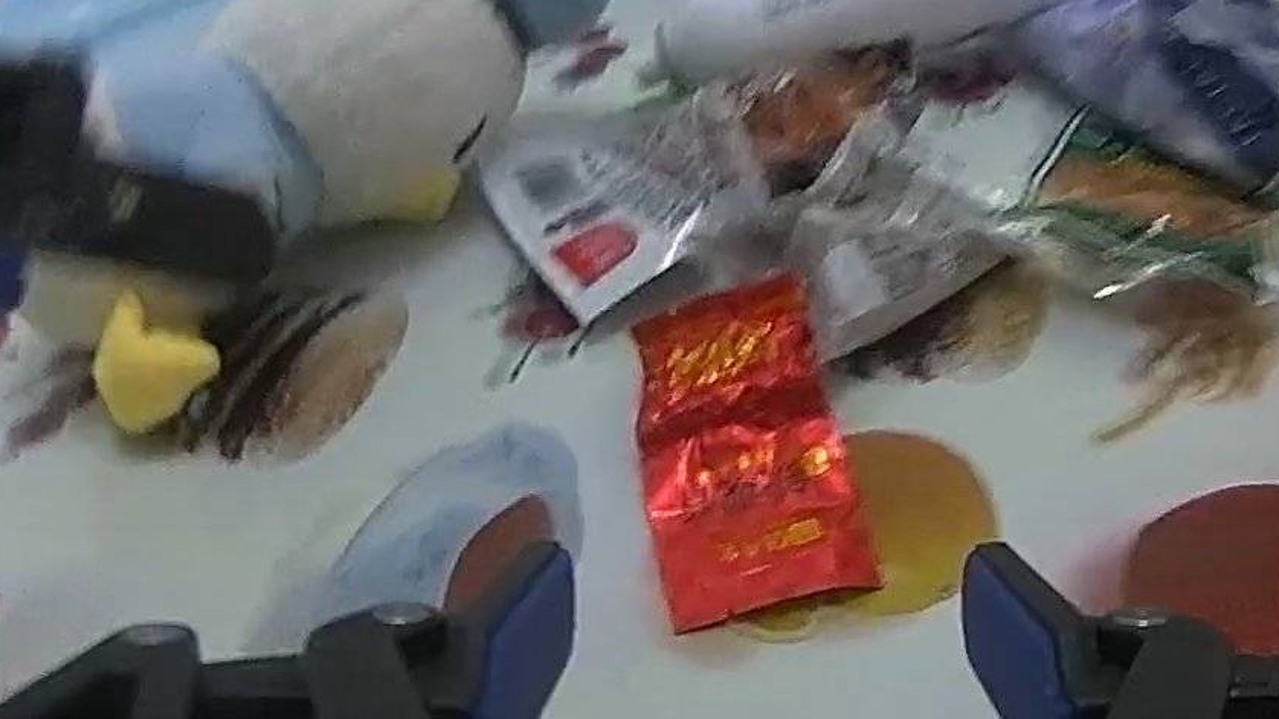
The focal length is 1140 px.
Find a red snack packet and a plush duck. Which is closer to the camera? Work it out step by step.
Red snack packet: pixel (745, 470), depth ≈ 29.7 cm
Plush duck: pixel (347, 92), depth ≈ 35.6 cm
Depths: 29.7 < 35.6
Closer to the camera: red snack packet
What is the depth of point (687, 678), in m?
0.256
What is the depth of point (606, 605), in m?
0.276
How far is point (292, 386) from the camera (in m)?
0.355
